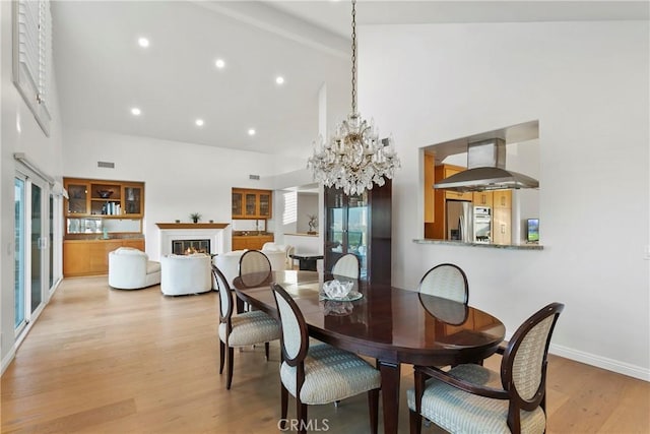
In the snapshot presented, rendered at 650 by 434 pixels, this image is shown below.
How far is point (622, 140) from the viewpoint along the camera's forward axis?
8.69 feet

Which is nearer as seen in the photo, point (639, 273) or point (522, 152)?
point (639, 273)

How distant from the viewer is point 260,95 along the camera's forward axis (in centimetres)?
681

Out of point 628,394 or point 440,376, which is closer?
point 440,376

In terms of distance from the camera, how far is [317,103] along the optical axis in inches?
286

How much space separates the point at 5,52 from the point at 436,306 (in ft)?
13.3

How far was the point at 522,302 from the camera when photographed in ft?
10.7

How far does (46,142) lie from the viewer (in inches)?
184

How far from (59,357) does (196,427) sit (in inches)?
79.1

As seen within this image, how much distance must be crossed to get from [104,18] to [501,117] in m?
5.63

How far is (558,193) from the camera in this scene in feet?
9.82

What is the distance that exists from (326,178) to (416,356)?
1841 mm

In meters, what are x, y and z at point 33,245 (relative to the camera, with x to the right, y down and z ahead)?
(-3.78, 0.37, 4.18)

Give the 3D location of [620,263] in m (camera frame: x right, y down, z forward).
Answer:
(2.44, 0.39, 2.66)

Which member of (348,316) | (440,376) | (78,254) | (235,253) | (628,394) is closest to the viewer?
(440,376)

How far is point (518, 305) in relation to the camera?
3.29 metres

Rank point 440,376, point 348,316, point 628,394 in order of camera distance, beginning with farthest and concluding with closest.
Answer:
1. point 628,394
2. point 348,316
3. point 440,376

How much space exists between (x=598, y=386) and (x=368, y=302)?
191 centimetres

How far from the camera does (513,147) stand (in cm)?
666

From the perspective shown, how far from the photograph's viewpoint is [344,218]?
4.76 meters

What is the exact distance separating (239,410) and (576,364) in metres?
2.87

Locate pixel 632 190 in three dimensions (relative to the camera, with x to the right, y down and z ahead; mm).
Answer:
(2480, -213, 2604)

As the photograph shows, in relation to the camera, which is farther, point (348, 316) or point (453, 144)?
point (453, 144)
